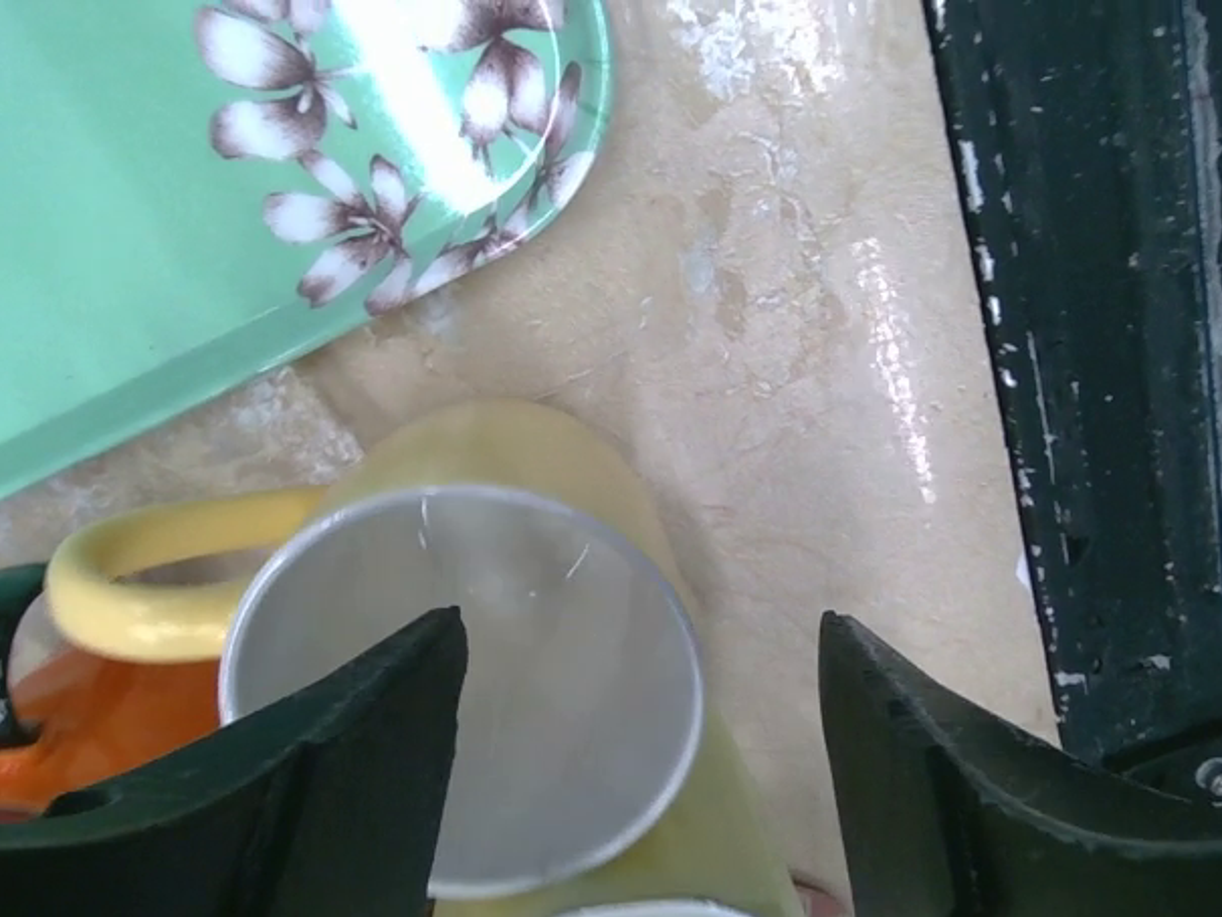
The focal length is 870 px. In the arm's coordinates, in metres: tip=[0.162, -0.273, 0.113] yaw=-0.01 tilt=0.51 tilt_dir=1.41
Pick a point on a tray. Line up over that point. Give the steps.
Tray: at (148, 186)
Where the gripper would land: (625, 465)
Gap right in the picture ≈ -0.110 m
Gap up in the picture ≈ 0.072 m
Picture right, in the arm's axes = (cos(yaw), sin(yaw)) = (cos(-0.01), sin(-0.01)) = (1.000, -0.010)
Picture up, in the arm's axes = (-sin(yaw), cos(yaw)) = (0.010, 1.000)
Move = gap right × picture right + gap up × picture up = -0.110 × (1.000, -0.010) + 0.072 × (0.010, 1.000) = (-0.109, 0.073) m
Goal = tip + move = (0.162, -0.273) + (-0.109, 0.073) = (0.053, -0.200) m
Length of the move = √((-0.109)² + 0.073²) = 0.131 m
Lined up already (within 0.02 m)? 0.131 ≥ 0.02, so no
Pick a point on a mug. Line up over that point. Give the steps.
Mug: at (93, 716)
Where the gripper would land: (625, 465)
Gap right in the picture ≈ -0.119 m
Gap up in the picture ≈ -0.038 m
Picture right, in the arm's axes = (cos(yaw), sin(yaw)) = (cos(-0.01), sin(-0.01)) = (1.000, -0.010)
Picture up, in the arm's axes = (-sin(yaw), cos(yaw)) = (0.010, 1.000)
Move = gap right × picture right + gap up × picture up = -0.119 × (1.000, -0.010) + (-0.038) × (0.010, 1.000) = (-0.119, -0.037) m
Goal = tip + move = (0.162, -0.273) + (-0.119, -0.037) = (0.043, -0.310) m
Length of the move = √((-0.119)² + (-0.037)²) = 0.125 m
Lined up already (within 0.02 m)? 0.125 ≥ 0.02, so no
